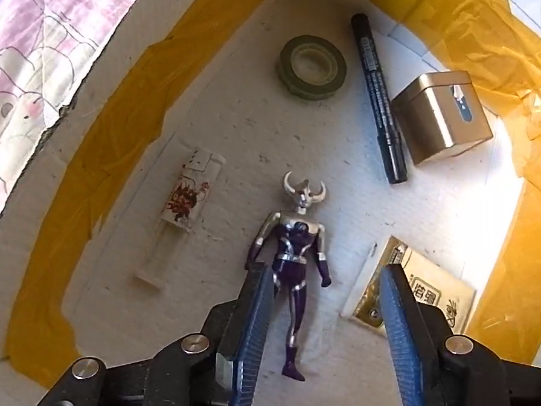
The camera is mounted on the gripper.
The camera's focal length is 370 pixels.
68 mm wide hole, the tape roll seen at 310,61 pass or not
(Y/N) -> Y.
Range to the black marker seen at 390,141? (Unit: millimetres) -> Approx. 244 mm.
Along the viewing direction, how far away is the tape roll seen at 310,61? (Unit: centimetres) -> Approx. 24.5 cm.
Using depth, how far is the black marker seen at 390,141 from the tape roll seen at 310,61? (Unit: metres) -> Approx. 0.076 m.
